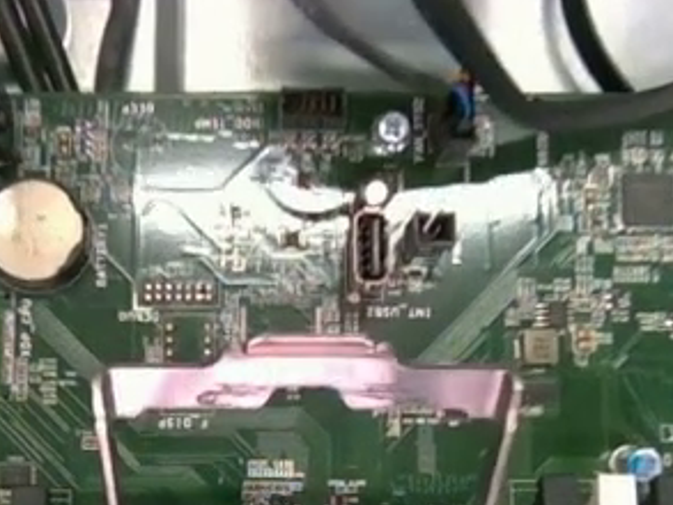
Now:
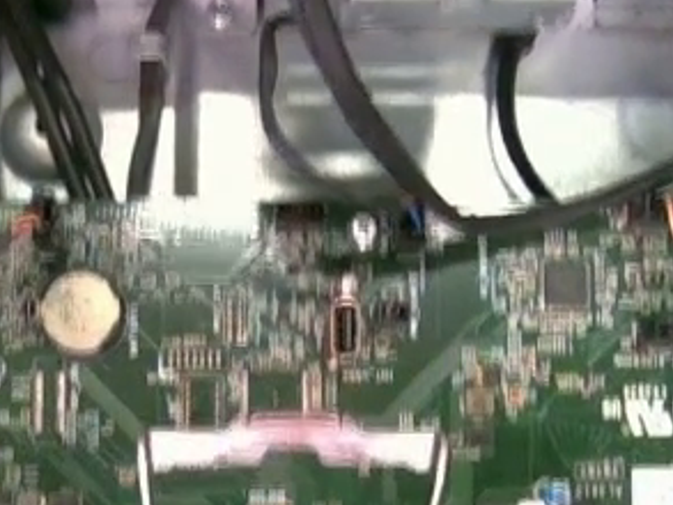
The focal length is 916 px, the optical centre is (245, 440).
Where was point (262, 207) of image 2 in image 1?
[265, 99]
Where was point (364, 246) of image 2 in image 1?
[393, 151]
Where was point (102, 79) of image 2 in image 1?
out of view
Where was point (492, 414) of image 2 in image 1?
[557, 363]
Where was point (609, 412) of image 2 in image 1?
out of view
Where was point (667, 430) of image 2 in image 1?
out of view
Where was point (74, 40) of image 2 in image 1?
out of view
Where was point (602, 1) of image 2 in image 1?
out of view
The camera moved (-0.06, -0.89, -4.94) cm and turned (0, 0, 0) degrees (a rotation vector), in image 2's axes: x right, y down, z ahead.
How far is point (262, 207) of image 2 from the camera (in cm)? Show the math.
Match in image 1: (265, 99)
Lens distortion: small
Corrected for the turn = (265, 99) rotated by (0, 0, 0) degrees = (265, 99)
Parallax in y = 99 - 207 = -108 px
Pixels from centre = 99 - 440 = -341 px
Depth = (focal length * move down - pixels from centre * move ahead) / parallax = (916 * (-0.89) - (-341) * (-4.94)) / (-108) = (-815.24 - 1684.54) / (-108) = -2499.78 / (-108) = 23.1 cm
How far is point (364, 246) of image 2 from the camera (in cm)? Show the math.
Match in image 1: (393, 151)
Lens distortion: small
Corrected for the turn = (393, 151) rotated by (0, 0, 0) degrees = (393, 151)
Parallax in y = 151 - 246 = -95 px
Pixels from centre = 151 - 440 = -289 px
Depth = (focal length * move down - pixels from centre * move ahead) / parallax = (916 * (-0.89) - (-289) * (-4.94)) / (-95) = (-815.24 - 1427.66) / (-95) = -2242.9 / (-95) = 23.6 cm
